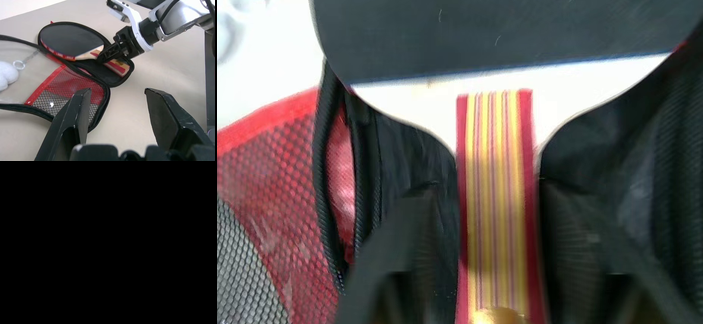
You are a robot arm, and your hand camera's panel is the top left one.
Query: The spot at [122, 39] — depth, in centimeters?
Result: Looks like 25.3 cm.
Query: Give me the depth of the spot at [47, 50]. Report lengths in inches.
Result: It's roughly 11.7 in from the lens.
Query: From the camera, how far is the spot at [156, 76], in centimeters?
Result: It's 33.7 cm away.
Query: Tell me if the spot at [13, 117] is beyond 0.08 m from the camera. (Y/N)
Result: Y.
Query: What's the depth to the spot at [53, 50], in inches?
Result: About 11.6 in from the camera.
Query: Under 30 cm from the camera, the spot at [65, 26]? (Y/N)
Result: N.
